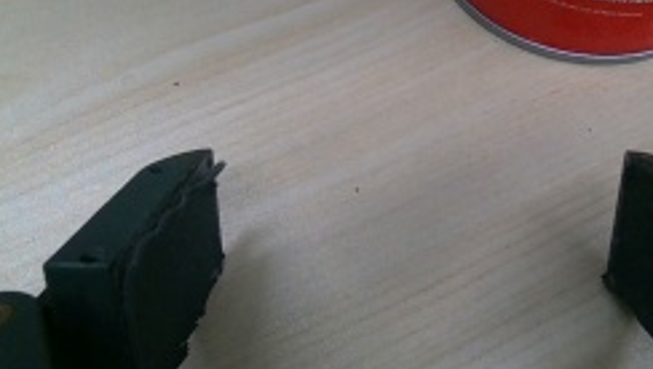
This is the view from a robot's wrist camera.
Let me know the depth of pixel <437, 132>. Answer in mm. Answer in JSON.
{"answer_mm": 116}
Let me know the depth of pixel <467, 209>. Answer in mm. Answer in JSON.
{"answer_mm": 108}
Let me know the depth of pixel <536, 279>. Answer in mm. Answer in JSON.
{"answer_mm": 101}
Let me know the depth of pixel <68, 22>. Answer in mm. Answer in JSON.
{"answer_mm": 136}
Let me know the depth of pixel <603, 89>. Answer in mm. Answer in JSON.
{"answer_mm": 119}
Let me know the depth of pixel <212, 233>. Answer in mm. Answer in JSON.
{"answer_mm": 88}
